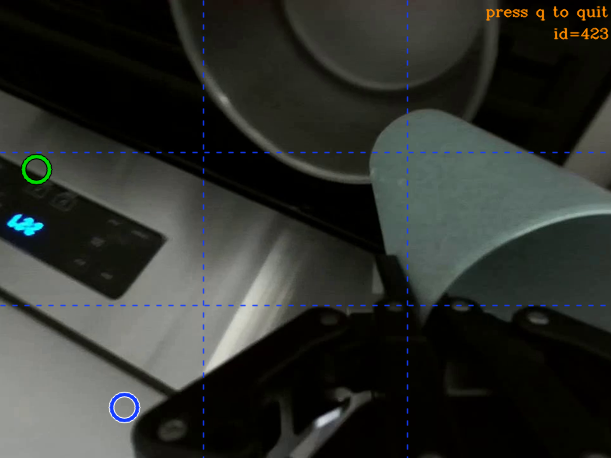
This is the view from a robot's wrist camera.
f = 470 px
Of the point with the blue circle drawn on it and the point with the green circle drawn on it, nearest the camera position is the point with the blue circle drawn on it.
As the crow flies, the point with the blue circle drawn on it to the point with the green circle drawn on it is 26.4cm.
